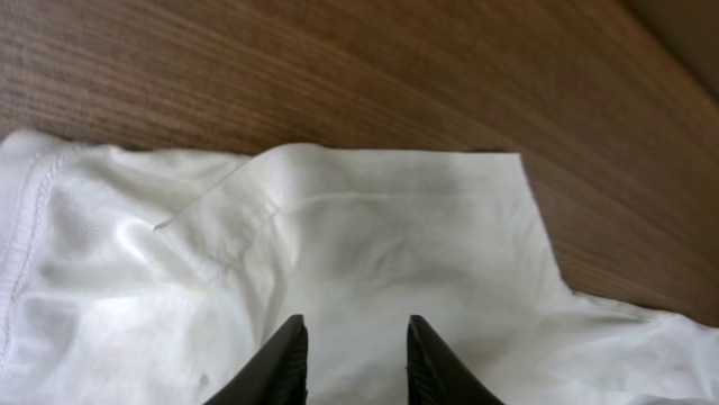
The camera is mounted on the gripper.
I want to know the distance between the gripper fingertips and the white garment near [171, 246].
A: 74 mm B: 24 mm C: 42 mm
A: 74 mm
